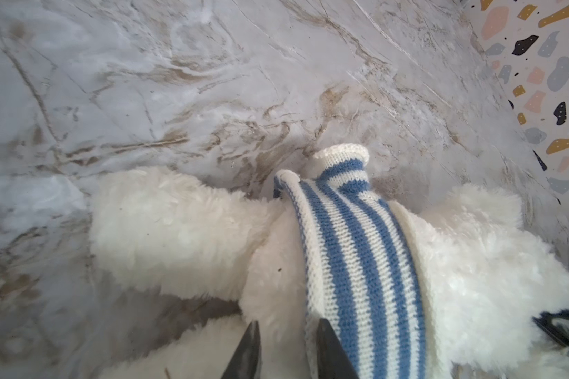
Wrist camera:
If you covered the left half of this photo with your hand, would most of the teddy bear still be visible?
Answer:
yes
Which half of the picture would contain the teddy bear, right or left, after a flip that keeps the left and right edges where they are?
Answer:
right
